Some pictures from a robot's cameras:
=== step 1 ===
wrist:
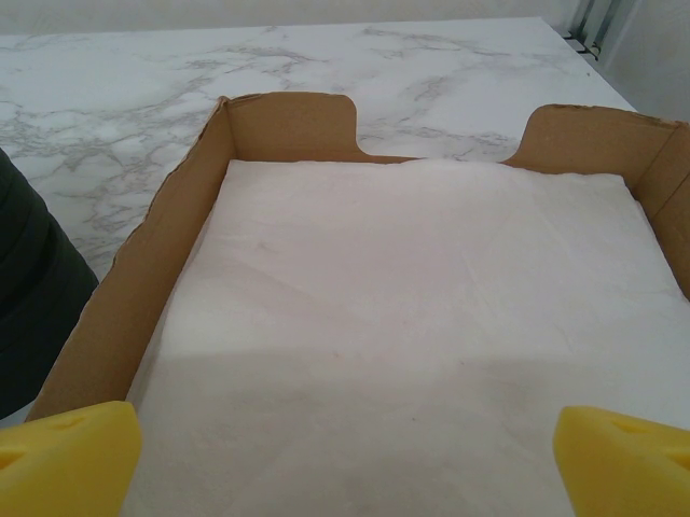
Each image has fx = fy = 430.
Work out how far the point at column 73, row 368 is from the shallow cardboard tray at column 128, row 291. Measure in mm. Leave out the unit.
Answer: 30
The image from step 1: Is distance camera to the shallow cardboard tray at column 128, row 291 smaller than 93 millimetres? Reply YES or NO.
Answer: NO.
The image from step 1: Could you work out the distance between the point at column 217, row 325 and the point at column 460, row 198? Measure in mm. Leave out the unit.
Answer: 119
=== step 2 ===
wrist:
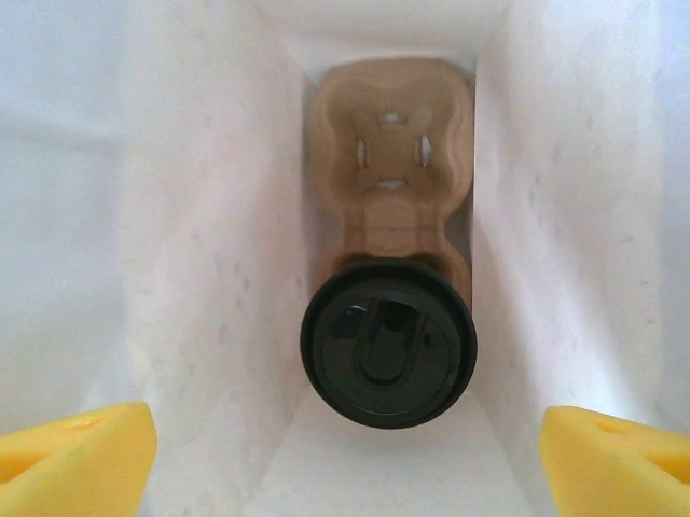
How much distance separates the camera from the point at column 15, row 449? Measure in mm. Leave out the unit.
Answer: 71
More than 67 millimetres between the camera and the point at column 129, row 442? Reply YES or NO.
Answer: YES.
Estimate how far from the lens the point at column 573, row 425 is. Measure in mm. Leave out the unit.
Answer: 81
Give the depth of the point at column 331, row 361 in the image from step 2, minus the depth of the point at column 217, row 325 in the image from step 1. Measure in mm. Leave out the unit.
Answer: 60
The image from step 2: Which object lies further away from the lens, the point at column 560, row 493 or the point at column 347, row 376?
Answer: point at column 347, row 376
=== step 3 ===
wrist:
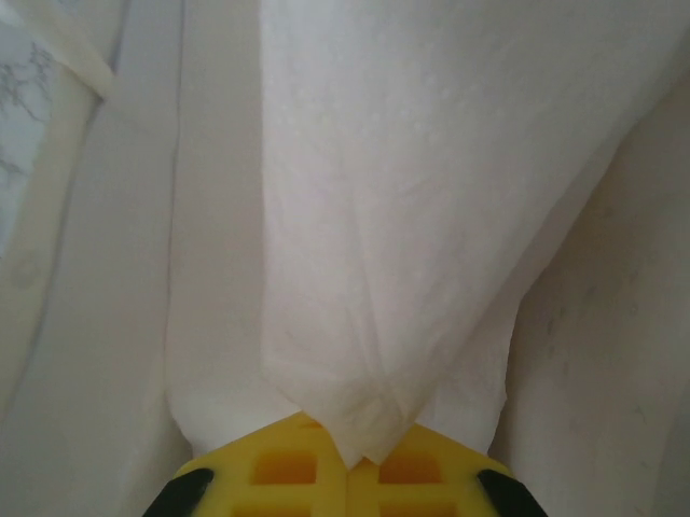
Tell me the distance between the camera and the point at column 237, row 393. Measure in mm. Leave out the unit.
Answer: 119
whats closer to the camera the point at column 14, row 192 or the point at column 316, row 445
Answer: point at column 316, row 445
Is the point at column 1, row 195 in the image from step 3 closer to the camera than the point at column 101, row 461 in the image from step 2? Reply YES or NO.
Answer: NO.
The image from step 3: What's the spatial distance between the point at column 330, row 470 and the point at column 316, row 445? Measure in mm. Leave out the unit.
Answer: 8
